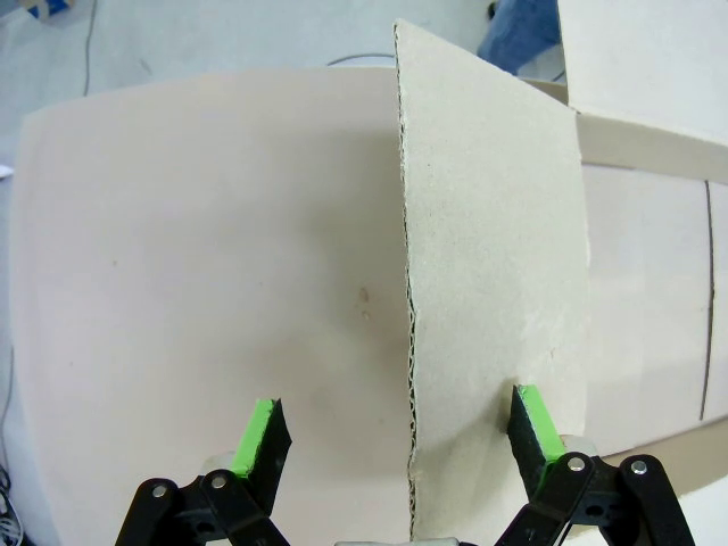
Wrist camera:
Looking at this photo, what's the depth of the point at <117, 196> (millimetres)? 274
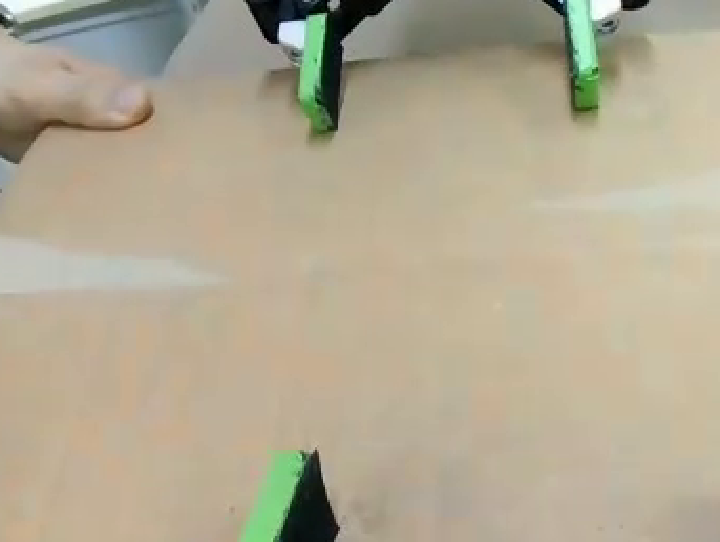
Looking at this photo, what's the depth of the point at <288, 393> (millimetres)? 185
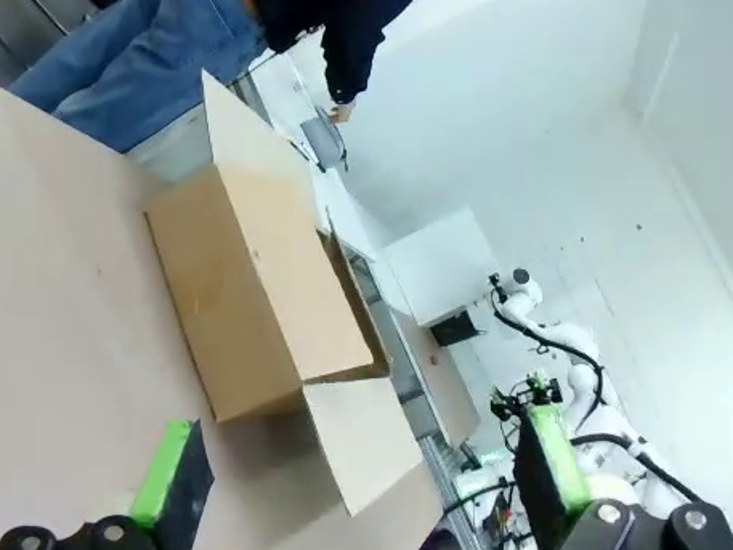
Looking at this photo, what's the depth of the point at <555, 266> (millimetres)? 3349
